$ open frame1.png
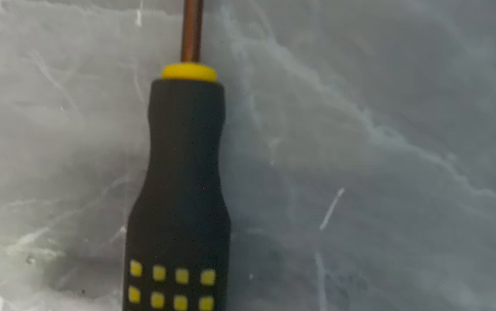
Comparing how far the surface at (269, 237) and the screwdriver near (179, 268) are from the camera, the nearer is the screwdriver near (179, 268).
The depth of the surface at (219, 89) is ten centimetres.
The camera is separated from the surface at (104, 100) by eleven centimetres.
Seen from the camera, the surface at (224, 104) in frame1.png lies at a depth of ten centimetres.
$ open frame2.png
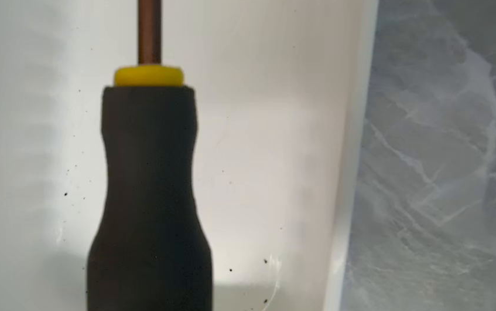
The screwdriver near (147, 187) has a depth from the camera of seven centimetres.
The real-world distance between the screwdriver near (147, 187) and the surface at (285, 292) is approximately sixteen centimetres.
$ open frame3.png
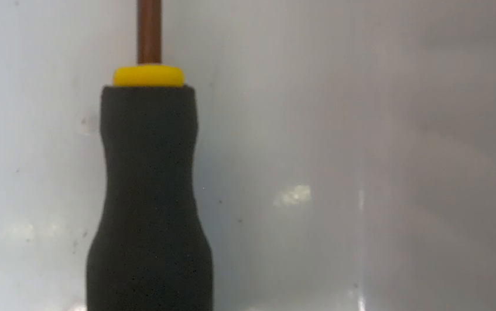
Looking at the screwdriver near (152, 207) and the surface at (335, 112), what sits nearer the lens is the screwdriver near (152, 207).
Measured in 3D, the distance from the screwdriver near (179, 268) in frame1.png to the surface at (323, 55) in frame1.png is six centimetres.
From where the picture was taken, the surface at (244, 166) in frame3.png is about ten centimetres away.
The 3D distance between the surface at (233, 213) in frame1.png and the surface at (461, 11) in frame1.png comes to seven centimetres.
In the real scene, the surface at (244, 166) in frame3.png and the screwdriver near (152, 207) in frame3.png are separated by three centimetres, point to point.
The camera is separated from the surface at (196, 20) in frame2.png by twenty-one centimetres.
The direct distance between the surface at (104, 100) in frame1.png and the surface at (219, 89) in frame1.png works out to three centimetres.
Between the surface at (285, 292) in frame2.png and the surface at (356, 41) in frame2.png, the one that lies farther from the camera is the surface at (285, 292) in frame2.png.
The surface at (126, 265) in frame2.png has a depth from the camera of seven centimetres.
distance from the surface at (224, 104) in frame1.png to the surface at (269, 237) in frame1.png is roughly four centimetres
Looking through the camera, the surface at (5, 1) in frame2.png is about seventeen centimetres away.
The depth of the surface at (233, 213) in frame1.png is eleven centimetres.
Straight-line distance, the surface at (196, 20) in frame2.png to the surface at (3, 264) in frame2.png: fifteen centimetres.
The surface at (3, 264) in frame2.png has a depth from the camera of eighteen centimetres.
